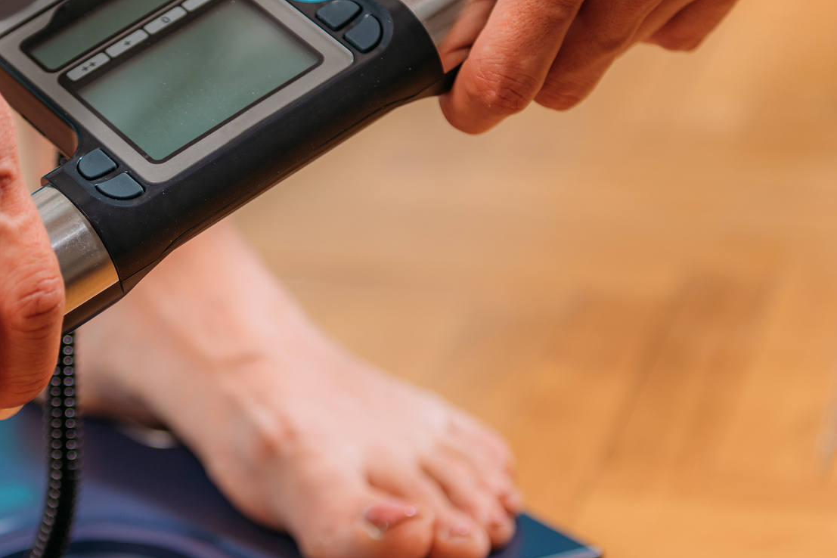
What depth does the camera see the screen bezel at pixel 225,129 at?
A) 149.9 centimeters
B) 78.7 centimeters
B) 78.7 centimeters
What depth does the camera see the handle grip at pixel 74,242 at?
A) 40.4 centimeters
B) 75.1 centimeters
B) 75.1 centimeters
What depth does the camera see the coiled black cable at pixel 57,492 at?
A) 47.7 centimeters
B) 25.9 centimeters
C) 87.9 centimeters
C) 87.9 centimeters
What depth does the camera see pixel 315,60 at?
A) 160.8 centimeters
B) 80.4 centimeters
B) 80.4 centimeters
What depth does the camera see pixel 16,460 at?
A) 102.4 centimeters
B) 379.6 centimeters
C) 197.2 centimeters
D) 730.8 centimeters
A) 102.4 centimeters
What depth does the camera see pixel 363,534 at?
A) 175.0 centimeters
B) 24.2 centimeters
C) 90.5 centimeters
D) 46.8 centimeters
C) 90.5 centimeters
